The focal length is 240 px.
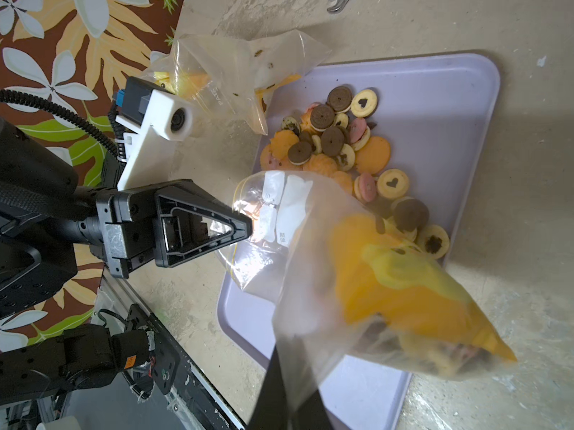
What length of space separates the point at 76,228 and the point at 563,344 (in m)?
0.415

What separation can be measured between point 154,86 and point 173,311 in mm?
406

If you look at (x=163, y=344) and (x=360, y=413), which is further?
(x=163, y=344)

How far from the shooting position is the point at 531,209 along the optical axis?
20.1cm

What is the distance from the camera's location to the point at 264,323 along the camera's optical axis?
0.340 metres

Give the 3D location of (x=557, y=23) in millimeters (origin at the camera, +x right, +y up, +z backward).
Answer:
(231, 153, -205)

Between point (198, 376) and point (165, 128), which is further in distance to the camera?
point (198, 376)

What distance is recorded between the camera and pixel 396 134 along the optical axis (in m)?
0.266

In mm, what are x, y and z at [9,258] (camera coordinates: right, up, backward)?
(-237, -35, -206)

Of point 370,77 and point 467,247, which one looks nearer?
point 467,247

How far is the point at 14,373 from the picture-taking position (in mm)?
324

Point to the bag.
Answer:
[391, 282]

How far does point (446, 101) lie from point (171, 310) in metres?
0.531

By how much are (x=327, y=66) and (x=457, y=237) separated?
24.5 cm

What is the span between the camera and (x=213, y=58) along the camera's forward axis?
0.297 meters

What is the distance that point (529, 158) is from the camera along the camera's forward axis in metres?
0.205

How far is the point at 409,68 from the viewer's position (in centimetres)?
26.5

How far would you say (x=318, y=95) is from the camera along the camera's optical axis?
331mm
